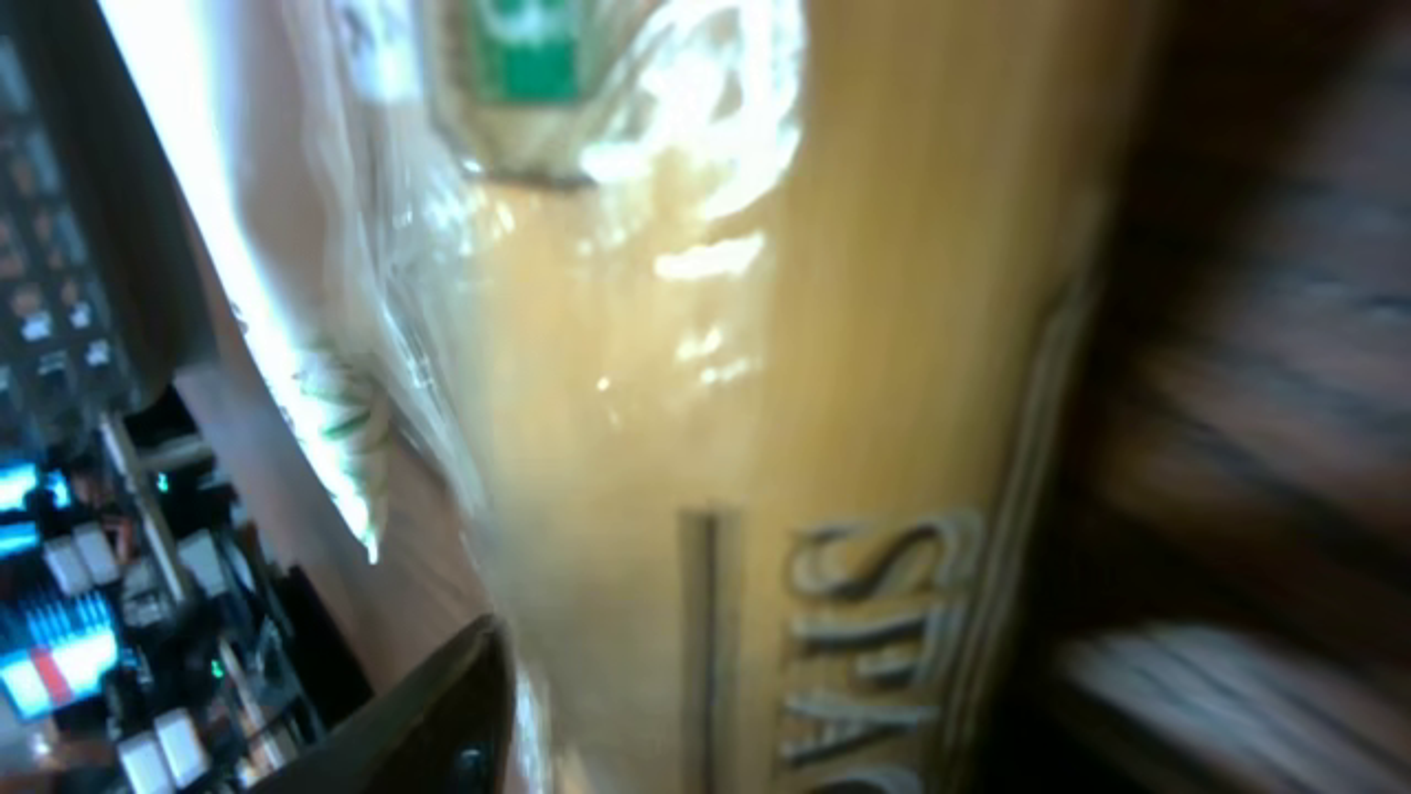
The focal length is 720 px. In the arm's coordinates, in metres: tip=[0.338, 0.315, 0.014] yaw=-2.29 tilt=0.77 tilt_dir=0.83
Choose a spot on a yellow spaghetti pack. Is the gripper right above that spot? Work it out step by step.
Yellow spaghetti pack: at (882, 331)
Going straight down, the gripper lands at: (697, 656)
Offset right in the picture: about 0.022 m
Offset up in the picture: about 0.051 m
Picture right, in the arm's axes = (cos(yaw), sin(yaw)) = (cos(-2.29), sin(-2.29)) = (-0.659, -0.752)
Picture up, in the arm's axes = (-sin(yaw), cos(yaw)) = (0.752, -0.659)
Move = offset right * picture right + offset up * picture up = 0.022 * (-0.659, -0.752) + 0.051 * (0.752, -0.659) = (0.024, -0.050) m
Target = tip + move = (0.338, 0.315) + (0.024, -0.050) = (0.362, 0.265) m
Length of the move = sqrt(0.024^2 + (-0.050)^2) = 0.055 m
Lined up (within 0.02 m)? 0.055 >= 0.02, so no
